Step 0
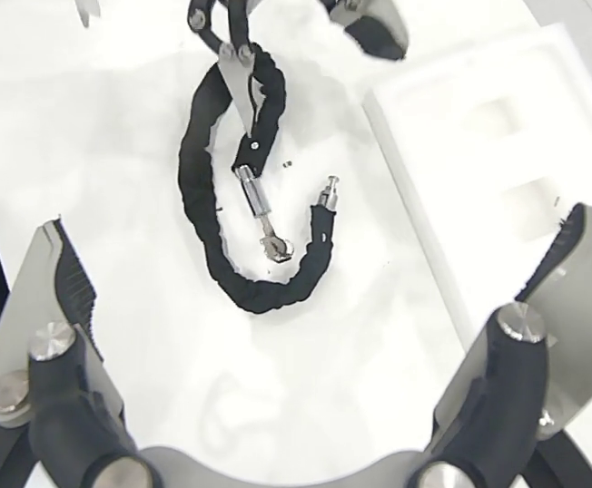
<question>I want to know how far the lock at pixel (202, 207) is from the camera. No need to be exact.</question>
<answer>16 inches</answer>
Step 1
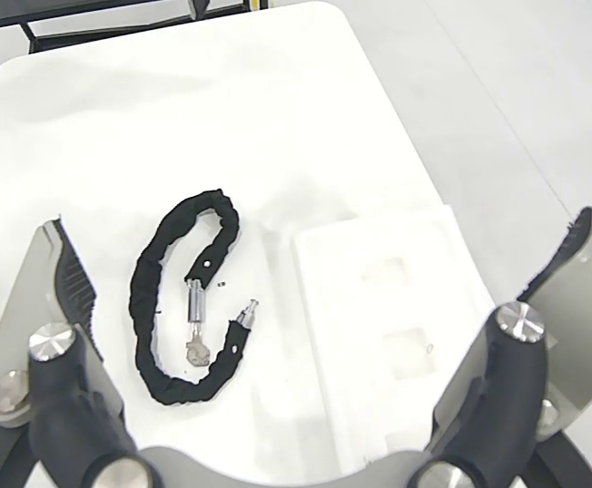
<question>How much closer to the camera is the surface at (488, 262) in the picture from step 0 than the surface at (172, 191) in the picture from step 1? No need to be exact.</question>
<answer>8 inches</answer>
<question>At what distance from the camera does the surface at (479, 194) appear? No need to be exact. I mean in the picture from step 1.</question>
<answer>51 inches</answer>
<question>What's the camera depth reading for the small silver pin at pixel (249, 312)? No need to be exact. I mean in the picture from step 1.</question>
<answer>20 inches</answer>
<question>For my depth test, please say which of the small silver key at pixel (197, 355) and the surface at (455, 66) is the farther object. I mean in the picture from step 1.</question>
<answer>The surface at (455, 66)</answer>
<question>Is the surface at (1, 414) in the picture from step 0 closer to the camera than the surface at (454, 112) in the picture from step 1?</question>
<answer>Yes</answer>
